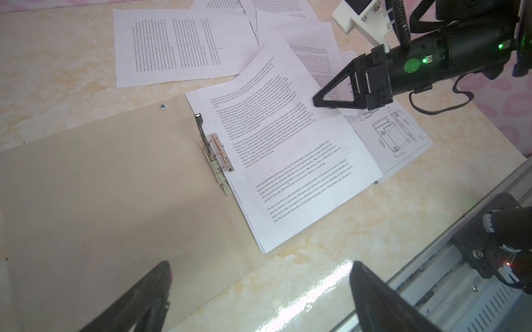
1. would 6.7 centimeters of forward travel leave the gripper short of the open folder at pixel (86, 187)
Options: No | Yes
Yes
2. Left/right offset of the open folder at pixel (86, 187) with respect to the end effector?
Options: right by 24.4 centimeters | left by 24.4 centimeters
left by 24.4 centimeters
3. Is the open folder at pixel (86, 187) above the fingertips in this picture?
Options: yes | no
yes
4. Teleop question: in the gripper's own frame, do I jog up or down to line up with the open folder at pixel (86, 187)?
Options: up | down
down
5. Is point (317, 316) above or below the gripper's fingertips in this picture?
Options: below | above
below
